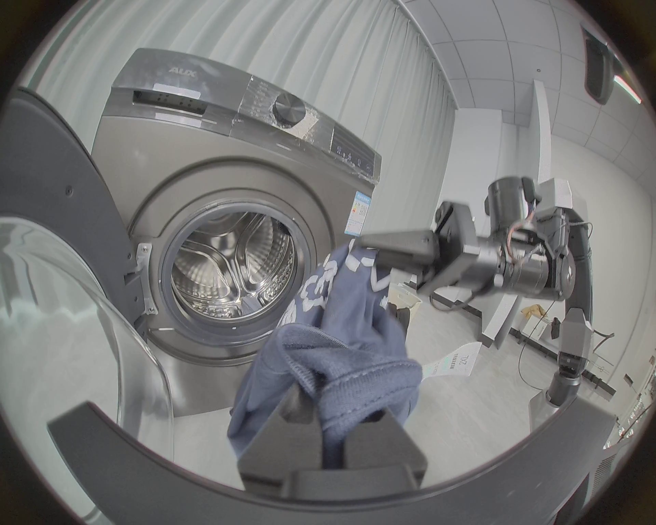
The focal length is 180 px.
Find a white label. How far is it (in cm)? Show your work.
Pixel: (360, 203)
Endpoints: (351, 235), (364, 194)
Apparent size = √((364 − 351)² + (235 − 194)²) = 43 px
Real size ≈ 11.6 cm
Depth = focal length × real size / apparent size = 180 × 11.6 / 43 = 48.6 cm
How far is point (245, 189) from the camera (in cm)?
28.5
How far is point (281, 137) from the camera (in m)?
0.268
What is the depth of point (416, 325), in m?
1.380
